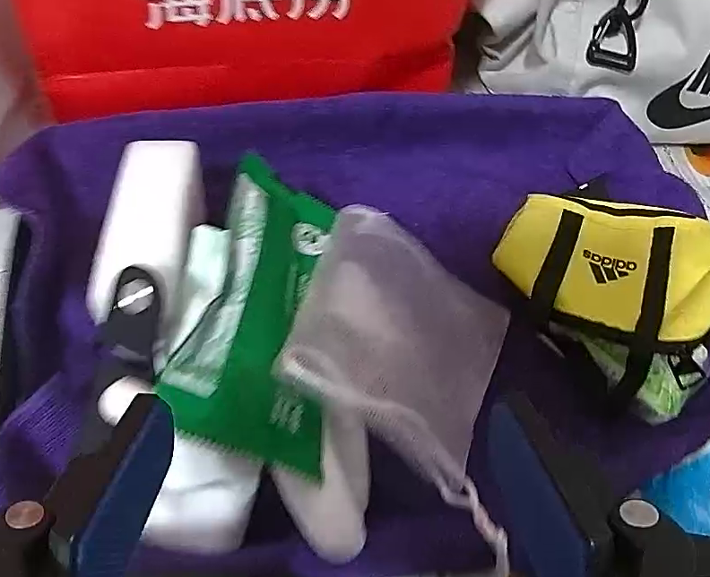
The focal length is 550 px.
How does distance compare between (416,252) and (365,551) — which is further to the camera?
(416,252)

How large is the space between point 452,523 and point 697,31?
31.4 cm

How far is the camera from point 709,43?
0.896ft

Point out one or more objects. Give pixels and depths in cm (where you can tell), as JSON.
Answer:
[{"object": "green-and-white sachet", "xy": [251, 321], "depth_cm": 16.9}, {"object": "purple cloth", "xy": [430, 150], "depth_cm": 29.6}, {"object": "grey mesh drawstring pouch", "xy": [394, 330]}]

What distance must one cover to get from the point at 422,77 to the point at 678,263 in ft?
0.544

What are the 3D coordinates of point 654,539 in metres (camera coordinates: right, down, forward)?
(0.045, 0.038, 0.068)

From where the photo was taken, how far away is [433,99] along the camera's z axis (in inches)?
11.06

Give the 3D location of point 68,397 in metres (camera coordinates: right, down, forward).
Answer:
(-0.103, 0.040, 0.177)

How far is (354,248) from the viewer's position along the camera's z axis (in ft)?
0.733

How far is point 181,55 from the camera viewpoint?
24.3 centimetres

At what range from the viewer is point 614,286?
0.723ft

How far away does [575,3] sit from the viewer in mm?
273

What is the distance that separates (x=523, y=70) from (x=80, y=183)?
0.266m

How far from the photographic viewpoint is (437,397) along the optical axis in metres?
0.202

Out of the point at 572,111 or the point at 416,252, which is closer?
the point at 416,252

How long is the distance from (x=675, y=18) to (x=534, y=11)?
91 mm

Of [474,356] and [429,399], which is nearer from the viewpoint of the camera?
[429,399]

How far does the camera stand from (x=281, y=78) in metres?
0.265
